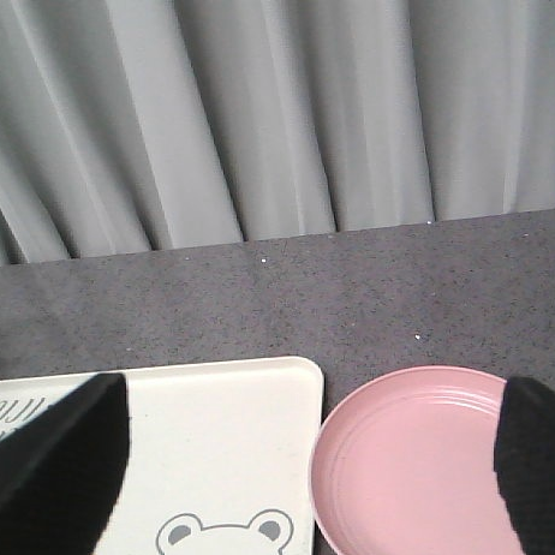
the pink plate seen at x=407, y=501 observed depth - 43.9 cm.
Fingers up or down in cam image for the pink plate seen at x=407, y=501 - Down.
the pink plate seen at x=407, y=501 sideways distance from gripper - 6.9 cm right.
